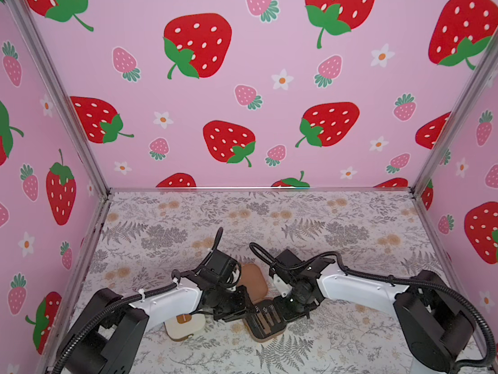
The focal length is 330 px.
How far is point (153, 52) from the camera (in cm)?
89.3
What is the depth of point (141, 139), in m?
1.103
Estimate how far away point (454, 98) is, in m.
0.999
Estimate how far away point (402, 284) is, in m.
0.530
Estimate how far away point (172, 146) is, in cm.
112.5
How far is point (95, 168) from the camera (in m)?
1.162
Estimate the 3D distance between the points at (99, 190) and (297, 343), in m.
0.886
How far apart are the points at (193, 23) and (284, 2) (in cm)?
23.4
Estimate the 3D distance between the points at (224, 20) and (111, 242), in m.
0.737
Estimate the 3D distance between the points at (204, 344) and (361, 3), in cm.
94.6
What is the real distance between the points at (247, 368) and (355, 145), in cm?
78.7
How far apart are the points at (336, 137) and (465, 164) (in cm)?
39.7
